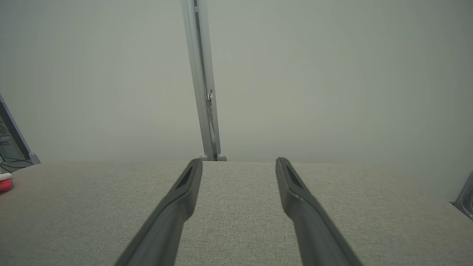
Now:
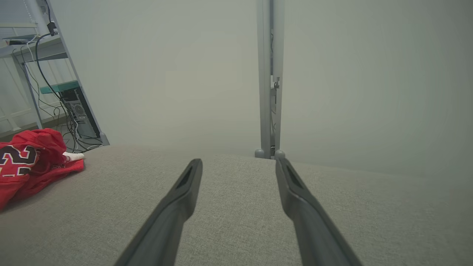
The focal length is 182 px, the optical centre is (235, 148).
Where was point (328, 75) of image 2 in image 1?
[251, 87]
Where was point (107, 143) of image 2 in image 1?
[37, 162]
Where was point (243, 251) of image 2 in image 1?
hidden
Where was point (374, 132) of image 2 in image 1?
[292, 131]
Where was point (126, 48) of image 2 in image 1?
[57, 61]
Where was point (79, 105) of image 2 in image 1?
[1, 123]
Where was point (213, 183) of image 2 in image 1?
[148, 184]
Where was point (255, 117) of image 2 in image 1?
[195, 125]
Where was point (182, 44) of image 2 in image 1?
[118, 59]
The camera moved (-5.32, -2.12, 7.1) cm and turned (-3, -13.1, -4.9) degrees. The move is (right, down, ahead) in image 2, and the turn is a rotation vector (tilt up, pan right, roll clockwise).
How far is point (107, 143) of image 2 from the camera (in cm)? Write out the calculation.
Match in image 1: (37, 162)
Lens distortion: too large to triangulate
Depth ≈ 106.9 cm
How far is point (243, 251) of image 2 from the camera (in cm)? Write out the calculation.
Match in image 1: hidden, so can't triangulate
Depth ≈ 20.5 cm
